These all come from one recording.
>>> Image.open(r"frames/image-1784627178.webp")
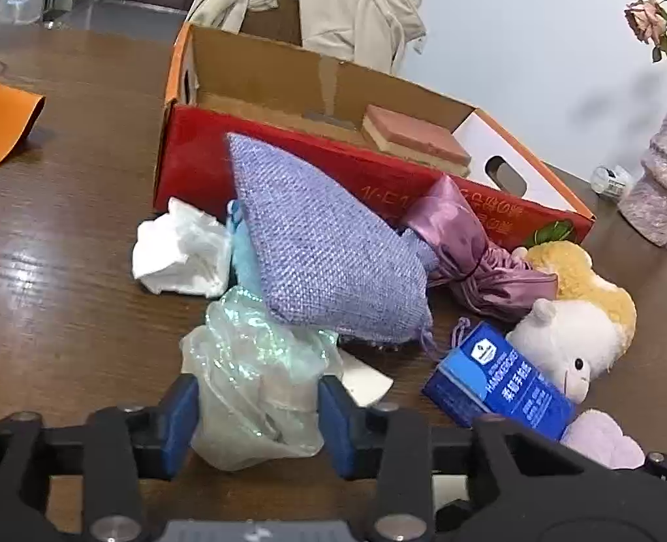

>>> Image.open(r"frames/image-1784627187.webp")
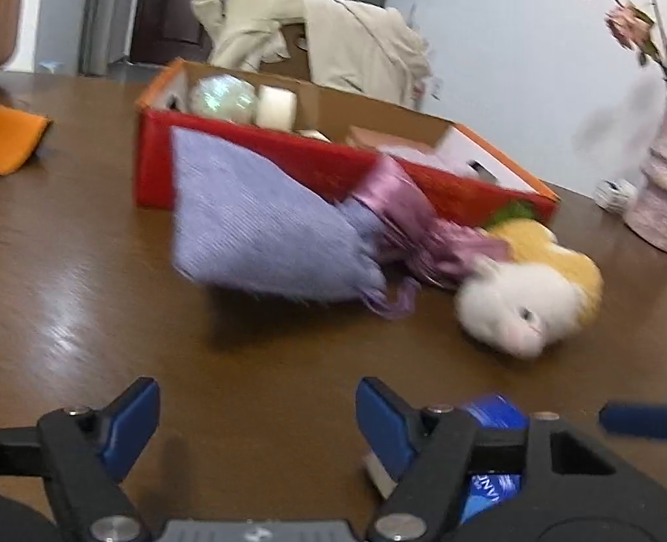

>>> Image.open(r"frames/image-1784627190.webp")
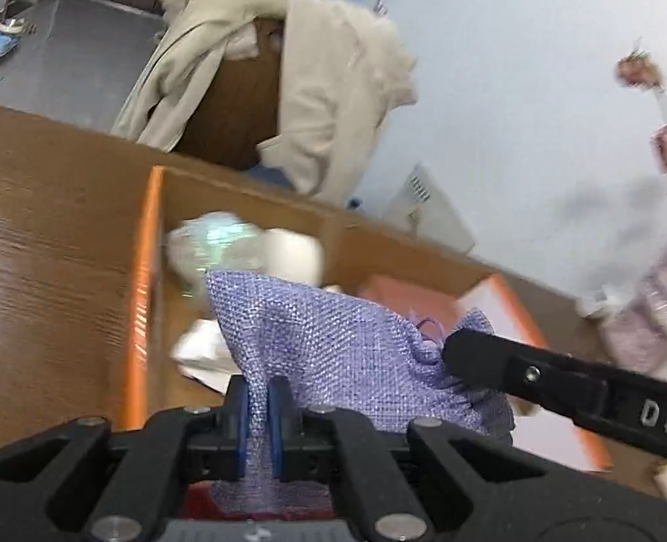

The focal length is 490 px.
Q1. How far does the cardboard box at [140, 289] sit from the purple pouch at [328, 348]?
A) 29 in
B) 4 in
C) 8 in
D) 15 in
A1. B

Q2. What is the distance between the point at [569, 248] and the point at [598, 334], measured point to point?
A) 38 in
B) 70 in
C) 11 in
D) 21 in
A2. C

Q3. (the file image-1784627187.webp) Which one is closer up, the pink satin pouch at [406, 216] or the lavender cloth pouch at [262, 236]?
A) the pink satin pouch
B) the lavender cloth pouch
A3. B

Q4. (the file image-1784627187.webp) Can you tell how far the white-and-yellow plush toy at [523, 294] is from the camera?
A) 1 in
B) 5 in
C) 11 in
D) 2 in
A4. C

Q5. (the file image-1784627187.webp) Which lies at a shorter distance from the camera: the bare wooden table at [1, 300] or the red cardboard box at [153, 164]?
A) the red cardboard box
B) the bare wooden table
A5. B

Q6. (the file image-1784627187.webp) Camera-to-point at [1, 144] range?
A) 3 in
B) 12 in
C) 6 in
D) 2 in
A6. B

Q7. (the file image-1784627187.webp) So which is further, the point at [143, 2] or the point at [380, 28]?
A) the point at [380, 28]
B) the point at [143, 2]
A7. B

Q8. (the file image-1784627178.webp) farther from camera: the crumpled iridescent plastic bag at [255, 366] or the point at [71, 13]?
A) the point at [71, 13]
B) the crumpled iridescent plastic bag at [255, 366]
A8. A

